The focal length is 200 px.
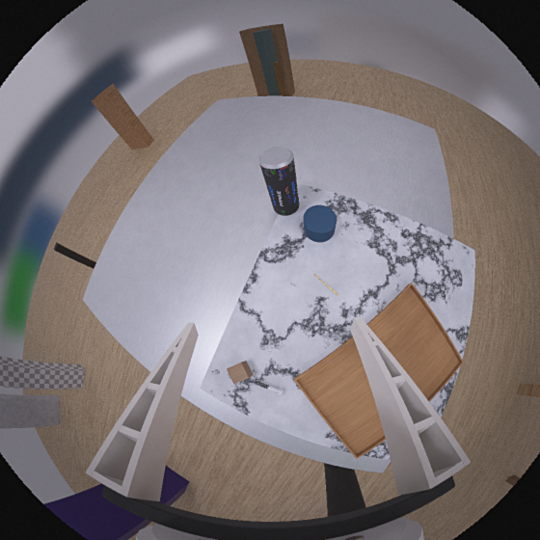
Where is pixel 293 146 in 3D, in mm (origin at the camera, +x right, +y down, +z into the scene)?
(61, -318, 451)

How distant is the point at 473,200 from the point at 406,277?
5.637 feet

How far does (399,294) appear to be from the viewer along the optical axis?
11.26 inches

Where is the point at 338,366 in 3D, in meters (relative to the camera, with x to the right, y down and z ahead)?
(0.108, 0.151, 0.280)

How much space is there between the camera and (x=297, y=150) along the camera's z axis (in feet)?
1.451

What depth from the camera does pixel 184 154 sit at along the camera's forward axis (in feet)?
1.750

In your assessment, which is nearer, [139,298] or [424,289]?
[424,289]

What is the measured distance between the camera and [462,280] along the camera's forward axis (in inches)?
10.74

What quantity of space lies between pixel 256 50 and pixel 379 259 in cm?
246.2

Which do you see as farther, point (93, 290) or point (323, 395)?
point (93, 290)

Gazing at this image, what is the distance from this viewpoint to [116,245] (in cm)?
46.9

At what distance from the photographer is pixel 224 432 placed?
0.876 metres

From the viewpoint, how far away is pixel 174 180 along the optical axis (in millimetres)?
496

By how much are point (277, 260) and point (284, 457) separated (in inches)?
44.36

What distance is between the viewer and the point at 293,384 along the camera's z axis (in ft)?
0.940

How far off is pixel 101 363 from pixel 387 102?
3955 mm

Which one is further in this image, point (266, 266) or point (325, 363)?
point (266, 266)
